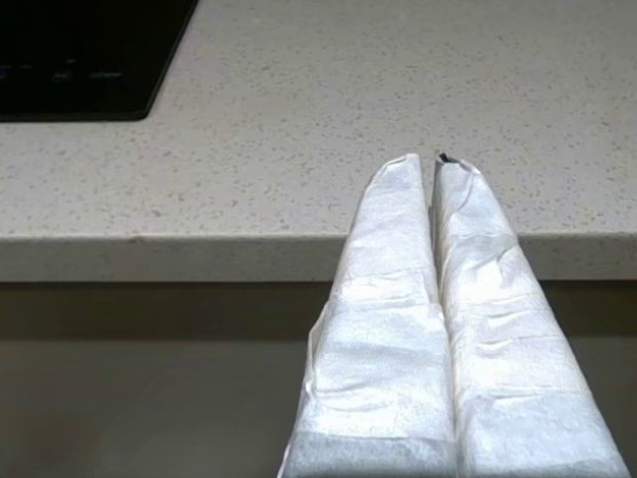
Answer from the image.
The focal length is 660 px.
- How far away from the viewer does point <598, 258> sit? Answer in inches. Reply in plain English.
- The camera is separated from point <598, 258> by 12.6 in.
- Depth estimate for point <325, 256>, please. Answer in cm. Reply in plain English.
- Measured from the camera, point <325, 256> is 33.4 cm away.
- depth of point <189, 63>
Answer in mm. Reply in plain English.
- Relative to the camera, point <189, 63> sits at a depth of 445 mm.
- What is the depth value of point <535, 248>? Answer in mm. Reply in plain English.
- The z-distance from the camera to point <535, 248> is 321 mm.
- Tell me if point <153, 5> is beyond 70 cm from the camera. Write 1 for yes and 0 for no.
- 0
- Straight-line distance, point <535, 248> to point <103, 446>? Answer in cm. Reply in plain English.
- Straight-line distance, point <535, 248> to point <103, 446>: 35.7 cm.
